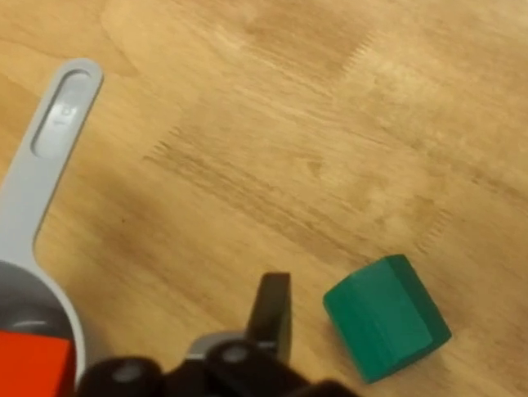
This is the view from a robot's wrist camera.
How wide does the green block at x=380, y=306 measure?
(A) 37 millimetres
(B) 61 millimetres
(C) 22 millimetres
(A)
